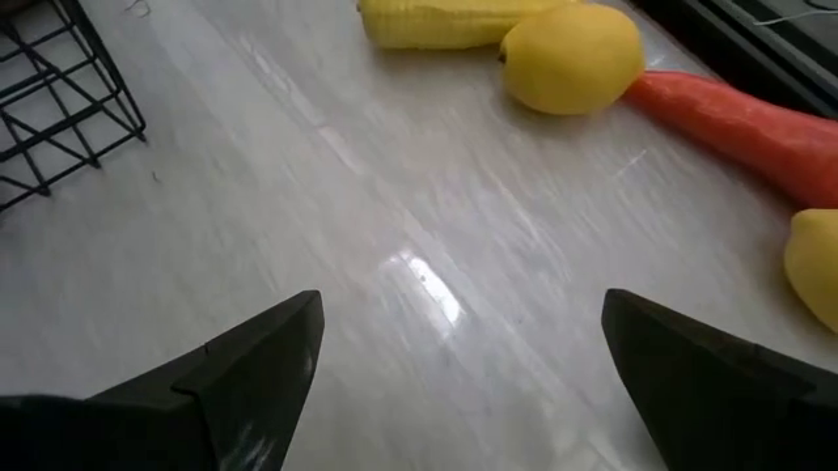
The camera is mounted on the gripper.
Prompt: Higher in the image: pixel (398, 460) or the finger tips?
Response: the finger tips

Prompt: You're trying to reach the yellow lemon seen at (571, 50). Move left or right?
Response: right

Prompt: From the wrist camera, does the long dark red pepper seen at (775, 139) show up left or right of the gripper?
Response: right

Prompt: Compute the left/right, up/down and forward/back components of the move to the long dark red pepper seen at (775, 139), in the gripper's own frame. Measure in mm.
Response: 167 mm right, 28 mm up and 121 mm forward

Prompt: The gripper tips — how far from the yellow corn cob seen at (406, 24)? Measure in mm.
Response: 173 mm

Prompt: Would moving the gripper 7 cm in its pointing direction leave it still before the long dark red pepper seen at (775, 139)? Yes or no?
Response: yes

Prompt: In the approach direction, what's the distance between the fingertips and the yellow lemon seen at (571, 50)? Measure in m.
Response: 0.117 m

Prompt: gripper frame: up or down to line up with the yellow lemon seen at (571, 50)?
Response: up

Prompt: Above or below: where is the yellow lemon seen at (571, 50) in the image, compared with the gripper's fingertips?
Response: above

